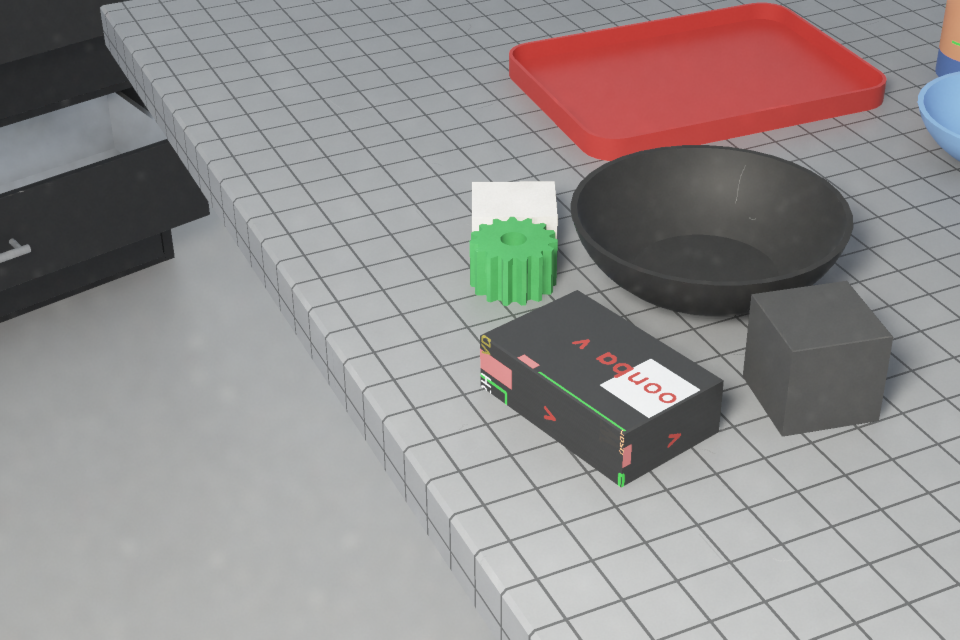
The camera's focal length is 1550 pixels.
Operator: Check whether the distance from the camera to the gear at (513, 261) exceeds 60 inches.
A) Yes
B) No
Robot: B) No
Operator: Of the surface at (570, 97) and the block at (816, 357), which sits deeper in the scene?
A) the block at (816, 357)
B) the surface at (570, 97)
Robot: B) the surface at (570, 97)
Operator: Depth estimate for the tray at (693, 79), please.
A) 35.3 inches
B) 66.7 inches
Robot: A) 35.3 inches
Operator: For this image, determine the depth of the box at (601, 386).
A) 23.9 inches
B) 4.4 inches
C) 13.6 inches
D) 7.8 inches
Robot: A) 23.9 inches
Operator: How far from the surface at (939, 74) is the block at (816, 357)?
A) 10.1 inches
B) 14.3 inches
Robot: B) 14.3 inches
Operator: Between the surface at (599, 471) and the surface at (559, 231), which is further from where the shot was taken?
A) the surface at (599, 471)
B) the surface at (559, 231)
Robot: B) the surface at (559, 231)
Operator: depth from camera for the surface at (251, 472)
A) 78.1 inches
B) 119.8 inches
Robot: A) 78.1 inches
